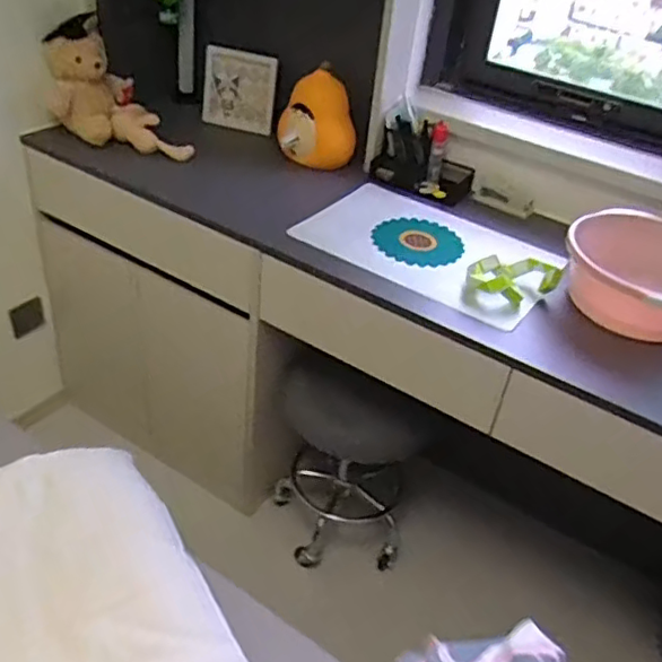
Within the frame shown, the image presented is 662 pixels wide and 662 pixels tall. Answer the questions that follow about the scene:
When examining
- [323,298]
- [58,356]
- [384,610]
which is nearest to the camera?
[323,298]

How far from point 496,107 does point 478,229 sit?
13.78 inches

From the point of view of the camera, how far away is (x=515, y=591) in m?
1.513

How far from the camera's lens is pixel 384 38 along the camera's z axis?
4.414 feet

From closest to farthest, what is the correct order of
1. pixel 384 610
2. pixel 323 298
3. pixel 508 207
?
1. pixel 323 298
2. pixel 508 207
3. pixel 384 610

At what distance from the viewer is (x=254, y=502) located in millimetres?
1598

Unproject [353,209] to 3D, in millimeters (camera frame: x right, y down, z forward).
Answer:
(43, -235, 1330)

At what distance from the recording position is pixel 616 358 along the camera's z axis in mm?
1125

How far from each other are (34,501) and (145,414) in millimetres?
653

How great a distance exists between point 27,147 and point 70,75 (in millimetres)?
179

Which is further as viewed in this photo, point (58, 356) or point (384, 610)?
point (58, 356)

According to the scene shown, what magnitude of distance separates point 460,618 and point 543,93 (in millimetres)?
1140

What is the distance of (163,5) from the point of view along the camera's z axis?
154.4 centimetres

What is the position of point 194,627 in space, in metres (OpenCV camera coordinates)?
(-0.176, 0.383, 0.888)

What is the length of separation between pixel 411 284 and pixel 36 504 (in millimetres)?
673

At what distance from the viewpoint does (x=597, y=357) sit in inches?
45.39

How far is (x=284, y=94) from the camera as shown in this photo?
61.20 inches

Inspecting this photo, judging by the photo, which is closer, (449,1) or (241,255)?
(241,255)

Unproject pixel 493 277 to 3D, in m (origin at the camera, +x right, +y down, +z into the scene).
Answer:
(0.266, -0.088, 1.130)

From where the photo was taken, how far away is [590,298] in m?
1.087

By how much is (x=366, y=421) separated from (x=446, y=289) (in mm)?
330

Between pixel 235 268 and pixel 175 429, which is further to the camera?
pixel 175 429

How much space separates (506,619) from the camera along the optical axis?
4.937 feet
